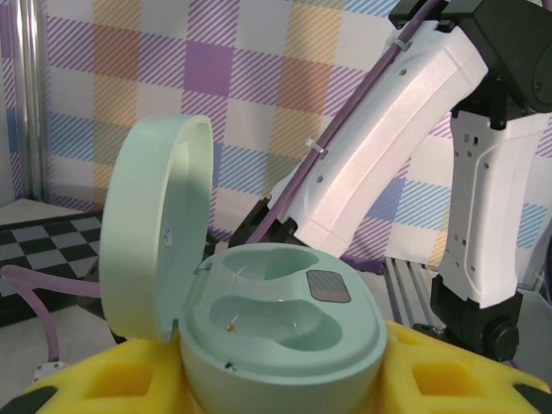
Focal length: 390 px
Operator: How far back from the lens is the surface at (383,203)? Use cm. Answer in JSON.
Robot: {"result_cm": 74}
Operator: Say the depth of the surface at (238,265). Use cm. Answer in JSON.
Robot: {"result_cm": 9}
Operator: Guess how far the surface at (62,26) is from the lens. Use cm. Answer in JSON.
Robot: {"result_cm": 71}
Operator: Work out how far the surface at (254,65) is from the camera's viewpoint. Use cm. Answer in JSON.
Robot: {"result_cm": 69}
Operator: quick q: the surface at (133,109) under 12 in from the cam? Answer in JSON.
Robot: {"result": false}
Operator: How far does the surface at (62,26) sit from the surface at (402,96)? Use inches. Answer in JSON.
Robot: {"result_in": 28}
